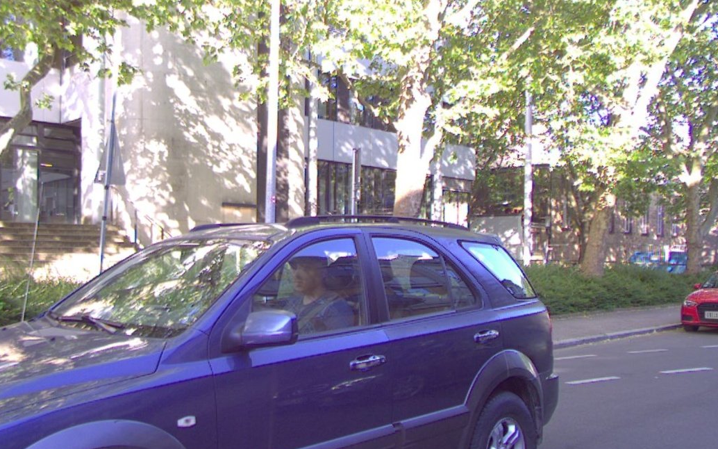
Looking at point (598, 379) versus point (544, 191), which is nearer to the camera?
point (598, 379)

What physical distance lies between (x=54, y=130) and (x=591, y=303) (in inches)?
782

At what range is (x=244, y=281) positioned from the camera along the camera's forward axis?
3.03m

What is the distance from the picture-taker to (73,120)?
70.1 feet

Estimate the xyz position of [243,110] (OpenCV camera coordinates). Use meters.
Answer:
(-3.51, -3.30, 20.60)

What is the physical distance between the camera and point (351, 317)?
3.66m

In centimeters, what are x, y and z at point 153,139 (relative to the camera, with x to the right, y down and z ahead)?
(-569, -228, 1851)

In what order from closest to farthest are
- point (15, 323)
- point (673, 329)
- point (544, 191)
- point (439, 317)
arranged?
point (15, 323) → point (439, 317) → point (673, 329) → point (544, 191)

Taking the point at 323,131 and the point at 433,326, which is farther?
the point at 323,131

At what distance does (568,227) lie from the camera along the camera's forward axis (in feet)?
173

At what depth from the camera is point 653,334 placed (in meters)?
15.5

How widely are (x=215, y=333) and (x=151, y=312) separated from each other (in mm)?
1531

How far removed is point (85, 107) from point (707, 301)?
55.3 ft

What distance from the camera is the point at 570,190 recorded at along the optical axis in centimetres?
4473

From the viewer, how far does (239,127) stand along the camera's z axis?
20454 mm

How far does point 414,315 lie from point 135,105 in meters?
16.5

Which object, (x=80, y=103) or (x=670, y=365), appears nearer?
(x=670, y=365)

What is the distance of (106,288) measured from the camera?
11.7ft

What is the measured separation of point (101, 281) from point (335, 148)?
27199 mm

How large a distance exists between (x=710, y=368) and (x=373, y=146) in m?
23.3

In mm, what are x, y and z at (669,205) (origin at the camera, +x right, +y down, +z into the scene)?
(22712, -1284, 55715)

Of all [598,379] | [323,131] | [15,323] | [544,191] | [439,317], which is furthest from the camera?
[544,191]

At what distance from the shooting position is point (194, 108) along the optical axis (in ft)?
63.3
